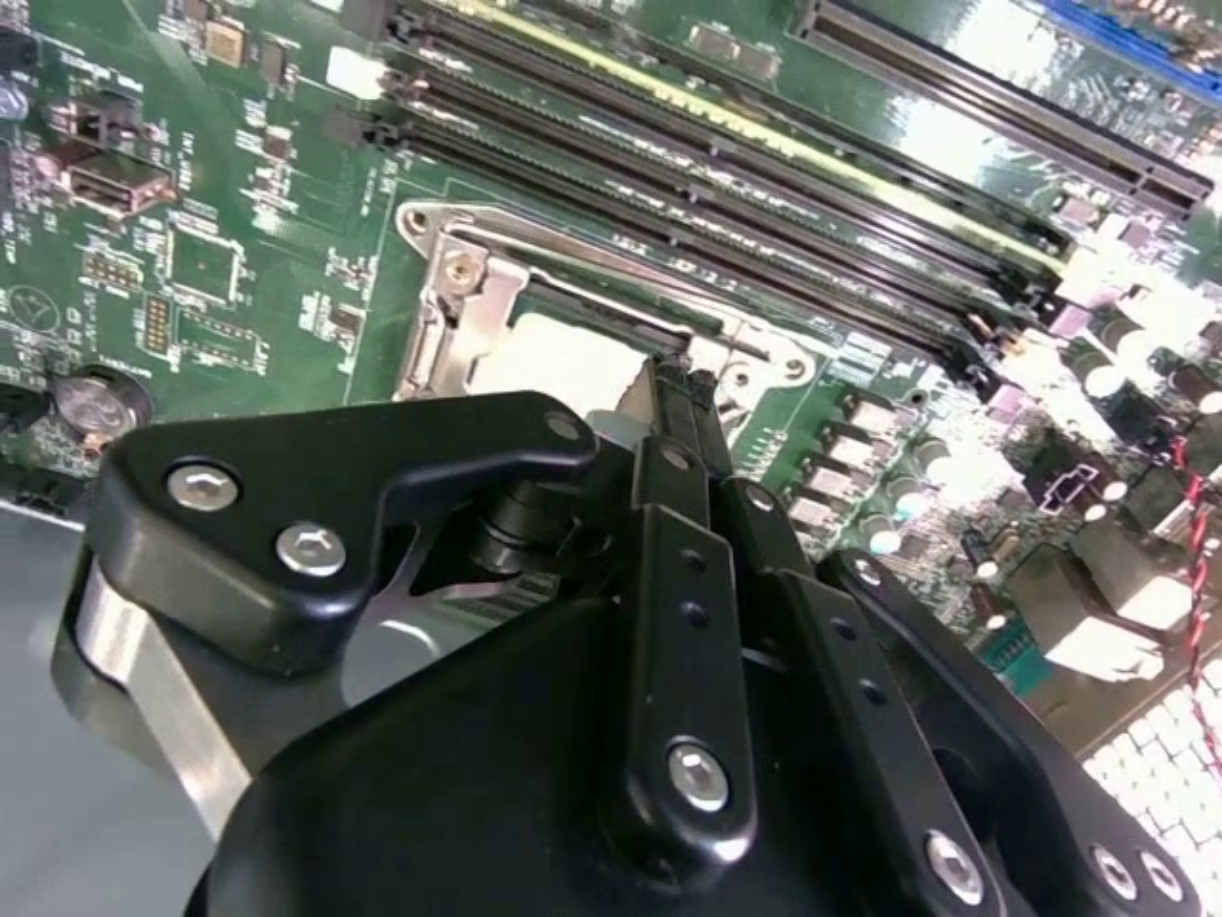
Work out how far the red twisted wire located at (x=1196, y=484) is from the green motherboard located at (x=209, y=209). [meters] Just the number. 0.228
